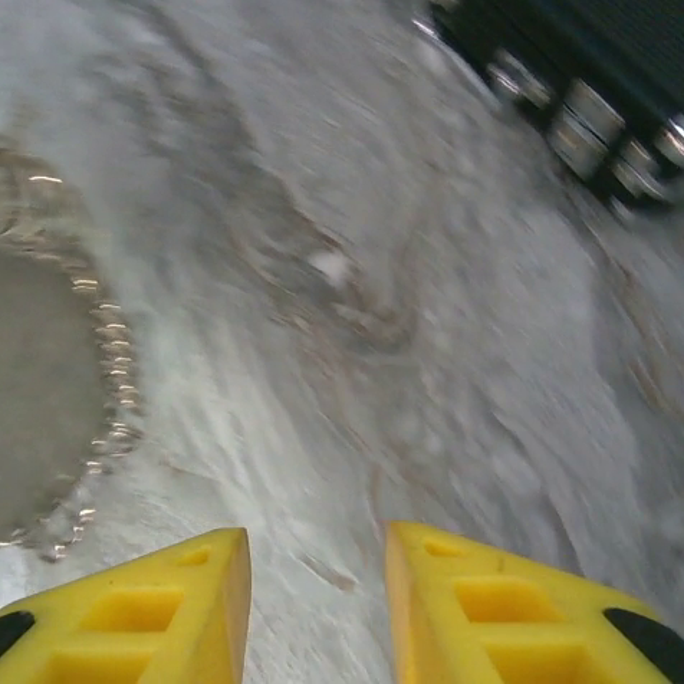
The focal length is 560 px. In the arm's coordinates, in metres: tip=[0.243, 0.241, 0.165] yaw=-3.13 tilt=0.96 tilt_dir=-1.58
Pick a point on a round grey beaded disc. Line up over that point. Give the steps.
Round grey beaded disc: pixel (9, 354)
Going straight down, the gripper lands at: (310, 611)
Error right in the image ≈ -0.144 m
Error up in the image ≈ 0.113 m
Image right, in the arm's axes = (cos(yaw), sin(yaw)) = (cos(-3.13), sin(-3.13)) = (-1.000, -0.012)
Image up, in the arm's axes = (-sin(yaw), cos(yaw)) = (0.012, -1.000)
Move = error right × image right + error up × image up = -0.144 × (-1.000, -0.012) + 0.113 × (0.012, -1.000) = (0.145, -0.111) m
Goal = tip + move = (0.243, 0.241) + (0.145, -0.111) = (0.388, 0.130) m
Distance to move = √(0.145² + (-0.111)²) = 0.183 m
Lined up before the move (within 0.02 m)? 0.183 ≥ 0.02, so no
